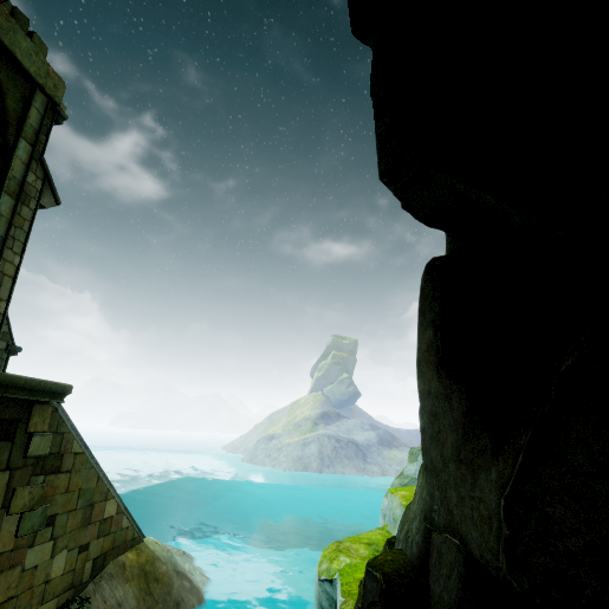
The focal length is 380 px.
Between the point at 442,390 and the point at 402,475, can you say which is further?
the point at 402,475

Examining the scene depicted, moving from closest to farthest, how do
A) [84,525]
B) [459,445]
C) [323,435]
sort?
[459,445] < [84,525] < [323,435]

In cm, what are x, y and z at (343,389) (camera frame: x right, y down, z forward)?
(790, 1728, 7523)

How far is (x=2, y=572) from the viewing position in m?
5.79

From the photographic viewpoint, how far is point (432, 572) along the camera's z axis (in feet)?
8.59

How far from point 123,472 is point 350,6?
3217 inches

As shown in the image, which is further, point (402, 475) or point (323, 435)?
point (323, 435)

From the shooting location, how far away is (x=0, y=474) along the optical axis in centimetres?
579

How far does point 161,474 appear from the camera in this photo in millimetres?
67874

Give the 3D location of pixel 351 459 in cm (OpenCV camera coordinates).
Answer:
(592, 1933, 4638)

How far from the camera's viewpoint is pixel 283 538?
113ft

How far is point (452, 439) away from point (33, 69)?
11.8 metres

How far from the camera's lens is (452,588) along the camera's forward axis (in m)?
2.13

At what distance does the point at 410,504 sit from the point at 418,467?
25.8 ft

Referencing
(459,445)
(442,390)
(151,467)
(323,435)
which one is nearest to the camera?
(459,445)

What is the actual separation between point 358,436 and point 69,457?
49720 mm

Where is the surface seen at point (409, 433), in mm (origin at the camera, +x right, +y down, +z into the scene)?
(20795, 25623, 74174)

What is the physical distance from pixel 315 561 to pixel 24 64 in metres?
18.1

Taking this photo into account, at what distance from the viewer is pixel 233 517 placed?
3628 centimetres

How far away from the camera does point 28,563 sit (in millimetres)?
6318

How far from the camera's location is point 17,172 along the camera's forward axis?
8582 mm

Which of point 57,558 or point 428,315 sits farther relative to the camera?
point 57,558

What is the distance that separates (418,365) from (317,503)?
40.5 meters
